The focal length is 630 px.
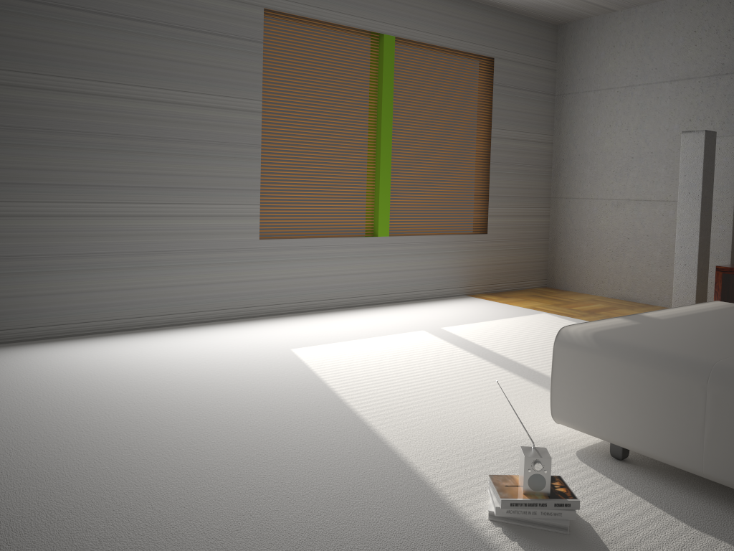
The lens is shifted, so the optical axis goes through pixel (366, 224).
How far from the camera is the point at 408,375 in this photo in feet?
12.5

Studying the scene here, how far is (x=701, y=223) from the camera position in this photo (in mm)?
5306

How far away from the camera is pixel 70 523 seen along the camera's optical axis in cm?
205

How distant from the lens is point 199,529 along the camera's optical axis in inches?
80.4

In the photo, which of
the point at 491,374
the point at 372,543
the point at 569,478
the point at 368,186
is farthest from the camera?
the point at 368,186

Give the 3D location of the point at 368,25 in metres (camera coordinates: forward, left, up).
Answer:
(5.91, -0.02, 1.86)

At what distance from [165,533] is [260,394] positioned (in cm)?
138

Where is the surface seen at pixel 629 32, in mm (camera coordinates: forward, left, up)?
(6811, -2824, 2063)

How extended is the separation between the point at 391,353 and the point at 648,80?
4337 millimetres

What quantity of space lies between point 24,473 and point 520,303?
4983 millimetres

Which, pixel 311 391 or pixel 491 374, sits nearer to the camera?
pixel 311 391

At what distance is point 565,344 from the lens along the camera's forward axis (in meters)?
2.78

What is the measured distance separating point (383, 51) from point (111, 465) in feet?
14.9

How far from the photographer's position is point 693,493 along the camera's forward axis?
2386 millimetres

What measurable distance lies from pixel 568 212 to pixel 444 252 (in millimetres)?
1807

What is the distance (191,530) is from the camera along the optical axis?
2.03 meters

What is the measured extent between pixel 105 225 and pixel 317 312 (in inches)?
77.9

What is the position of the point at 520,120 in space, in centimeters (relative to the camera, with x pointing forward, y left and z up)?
(725, -176, 120)

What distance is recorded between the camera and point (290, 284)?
5.58 metres

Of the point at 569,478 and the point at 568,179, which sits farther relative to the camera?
the point at 568,179

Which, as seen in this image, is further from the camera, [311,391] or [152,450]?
[311,391]

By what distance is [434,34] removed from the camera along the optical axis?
6398mm

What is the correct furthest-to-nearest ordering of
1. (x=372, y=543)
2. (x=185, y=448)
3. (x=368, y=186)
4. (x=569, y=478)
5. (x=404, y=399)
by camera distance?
(x=368, y=186) > (x=404, y=399) > (x=185, y=448) > (x=569, y=478) > (x=372, y=543)
